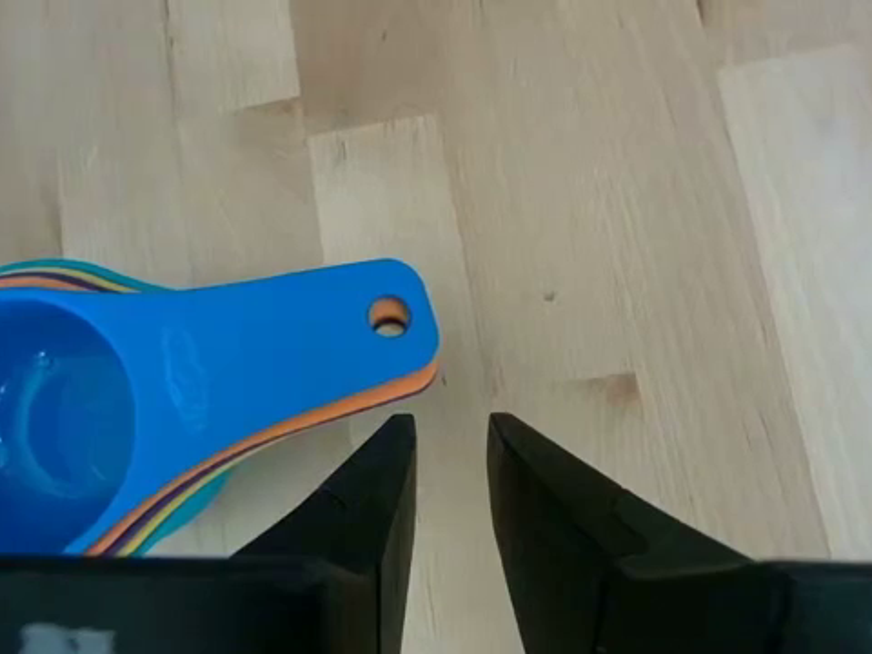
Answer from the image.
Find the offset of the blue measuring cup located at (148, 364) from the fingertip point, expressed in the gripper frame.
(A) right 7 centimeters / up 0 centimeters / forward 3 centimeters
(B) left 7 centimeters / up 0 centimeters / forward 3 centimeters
B
